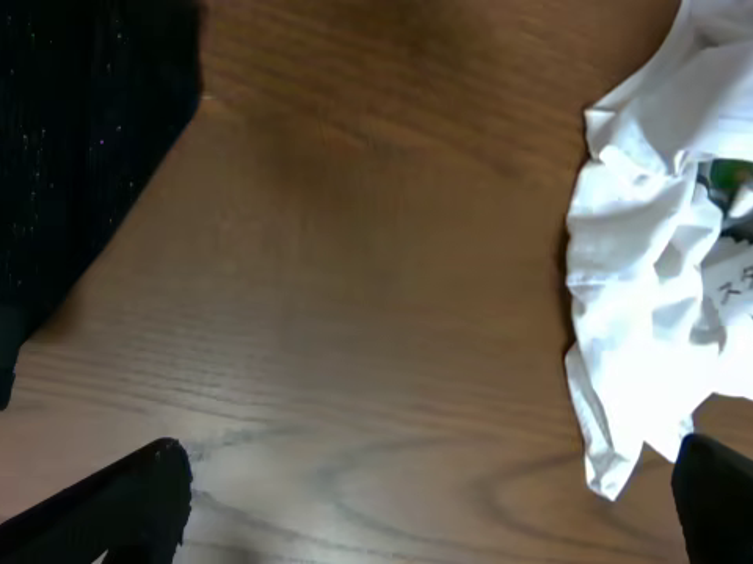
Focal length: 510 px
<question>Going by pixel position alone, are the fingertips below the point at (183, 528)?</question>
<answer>No</answer>
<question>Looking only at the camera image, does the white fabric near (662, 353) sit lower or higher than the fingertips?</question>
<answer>Higher</answer>
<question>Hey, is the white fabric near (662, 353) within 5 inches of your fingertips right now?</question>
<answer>No</answer>
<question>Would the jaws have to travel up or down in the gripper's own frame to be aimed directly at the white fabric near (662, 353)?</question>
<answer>Down</answer>
